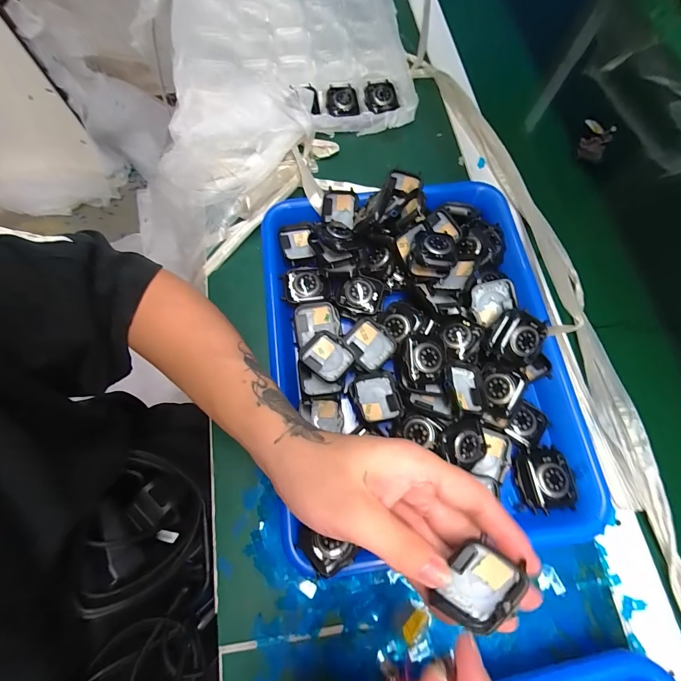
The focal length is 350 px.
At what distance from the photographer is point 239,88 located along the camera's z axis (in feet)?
1.40

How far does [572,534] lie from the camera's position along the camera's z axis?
0.26 metres

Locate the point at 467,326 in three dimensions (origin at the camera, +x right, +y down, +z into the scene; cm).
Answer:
(11.3, -1.3, 31.3)

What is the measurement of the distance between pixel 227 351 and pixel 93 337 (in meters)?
0.12

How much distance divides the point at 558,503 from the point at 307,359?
0.23 meters

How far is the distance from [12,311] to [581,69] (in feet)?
3.37

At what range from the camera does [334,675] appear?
255 millimetres

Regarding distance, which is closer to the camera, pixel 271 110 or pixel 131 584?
pixel 131 584

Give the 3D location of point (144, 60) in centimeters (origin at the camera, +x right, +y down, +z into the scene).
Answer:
(-71.8, -102.4, 129.1)

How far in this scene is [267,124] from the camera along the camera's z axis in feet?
1.26

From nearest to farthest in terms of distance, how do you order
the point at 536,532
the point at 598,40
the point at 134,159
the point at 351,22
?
the point at 536,532
the point at 351,22
the point at 598,40
the point at 134,159

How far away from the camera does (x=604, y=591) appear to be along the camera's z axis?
271 mm

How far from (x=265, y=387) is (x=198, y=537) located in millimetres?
230

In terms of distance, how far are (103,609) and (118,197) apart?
4.647 feet

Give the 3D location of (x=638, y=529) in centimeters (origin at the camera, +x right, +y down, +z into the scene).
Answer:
(24.1, 15.3, 28.5)

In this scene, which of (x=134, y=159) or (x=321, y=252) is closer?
(x=321, y=252)

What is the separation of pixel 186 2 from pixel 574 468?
71.7 cm

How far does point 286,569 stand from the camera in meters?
0.28

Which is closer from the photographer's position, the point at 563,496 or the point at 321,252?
the point at 563,496

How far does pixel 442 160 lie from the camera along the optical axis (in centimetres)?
41.6

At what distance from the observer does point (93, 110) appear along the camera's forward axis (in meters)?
1.12

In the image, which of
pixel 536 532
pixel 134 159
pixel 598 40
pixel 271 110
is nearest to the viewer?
pixel 536 532

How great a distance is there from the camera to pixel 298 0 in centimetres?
51.1
